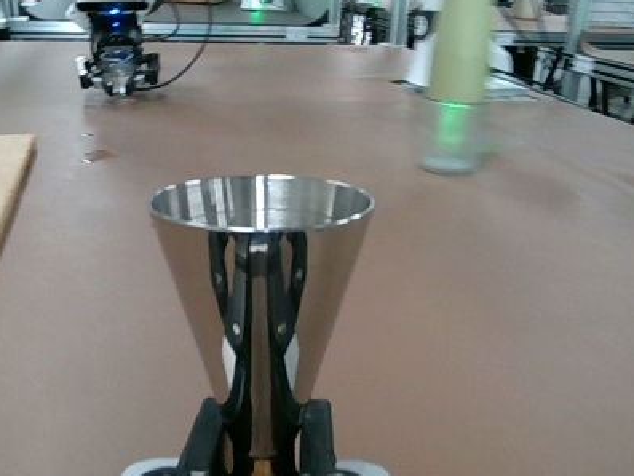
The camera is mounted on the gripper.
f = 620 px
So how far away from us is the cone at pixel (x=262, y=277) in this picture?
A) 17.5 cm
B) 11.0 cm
B) 11.0 cm
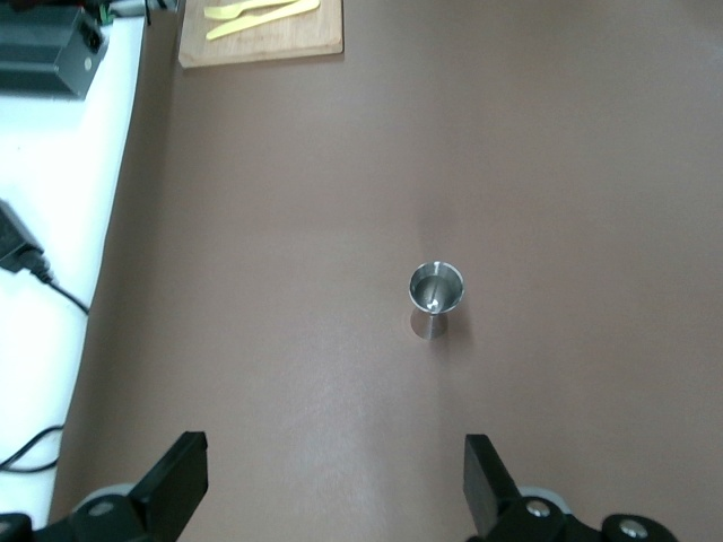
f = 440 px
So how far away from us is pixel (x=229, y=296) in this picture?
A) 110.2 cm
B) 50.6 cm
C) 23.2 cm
B) 50.6 cm
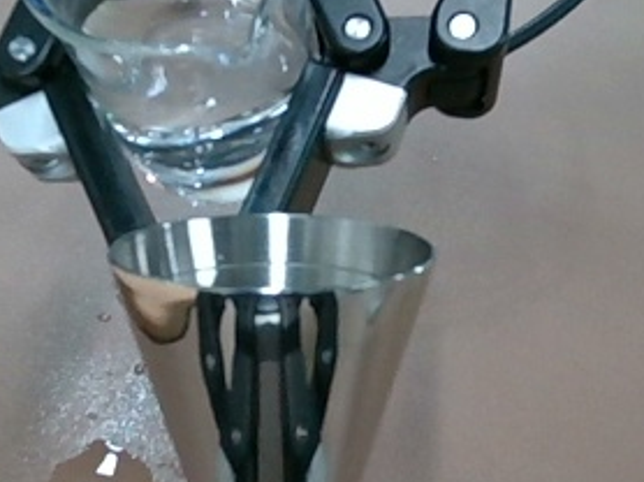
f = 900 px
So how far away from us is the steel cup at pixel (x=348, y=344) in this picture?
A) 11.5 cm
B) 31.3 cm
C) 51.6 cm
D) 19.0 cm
A) 11.5 cm
